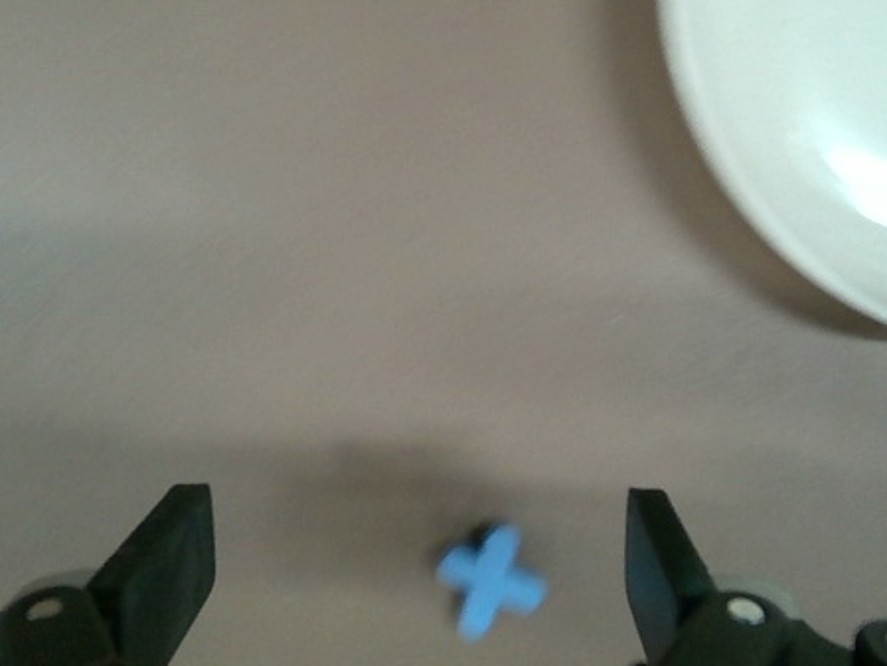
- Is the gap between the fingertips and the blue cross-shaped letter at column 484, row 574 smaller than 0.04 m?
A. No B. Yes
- A.
